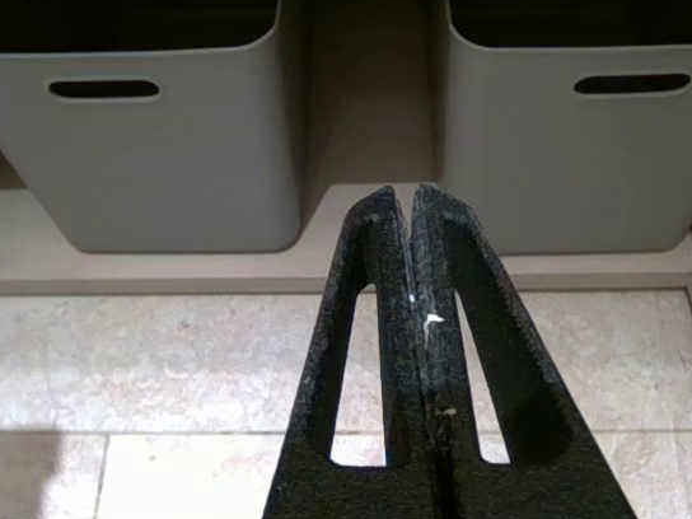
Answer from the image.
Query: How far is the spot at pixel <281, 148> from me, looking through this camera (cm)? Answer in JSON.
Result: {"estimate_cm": 66.8}
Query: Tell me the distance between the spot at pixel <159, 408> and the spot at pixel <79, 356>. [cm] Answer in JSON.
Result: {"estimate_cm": 10.0}
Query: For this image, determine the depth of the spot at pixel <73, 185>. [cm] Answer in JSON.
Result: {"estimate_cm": 69.7}
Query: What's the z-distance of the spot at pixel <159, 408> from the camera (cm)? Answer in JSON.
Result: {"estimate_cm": 77.9}
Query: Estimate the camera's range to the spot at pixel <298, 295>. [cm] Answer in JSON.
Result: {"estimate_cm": 83.2}
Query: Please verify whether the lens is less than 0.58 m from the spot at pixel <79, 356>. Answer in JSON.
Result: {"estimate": false}
